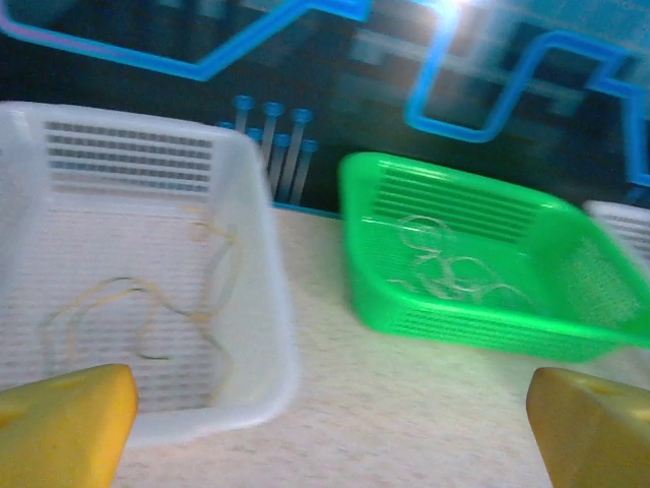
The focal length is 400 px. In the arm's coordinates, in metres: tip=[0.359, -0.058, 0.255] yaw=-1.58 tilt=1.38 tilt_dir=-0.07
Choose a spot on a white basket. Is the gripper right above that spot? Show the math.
White basket: at (100, 185)
Spot straight below the gripper: below the picture
Error right in the picture ≈ -0.215 m
Error up in the picture ≈ 0.334 m
Picture right, in the arm's axes = (cos(yaw), sin(yaw)) = (cos(-1.58), sin(-1.58)) = (-0.009, -1.000)
Picture up, in the arm's axes = (-sin(yaw), cos(yaw)) = (1.000, -0.009)
Move = error right · picture right + error up · picture up = -0.215 · (-0.009, -1.000) + 0.334 · (1.000, -0.009) = (0.336, 0.212) m
Goal = tip + move = (0.359, -0.058) + (0.336, 0.212) = (0.695, 0.154) m
Distance to move = √(0.336² + 0.212²) = 0.397 m
Lined up (within 0.02 m)? 0.397 ≥ 0.02, so no
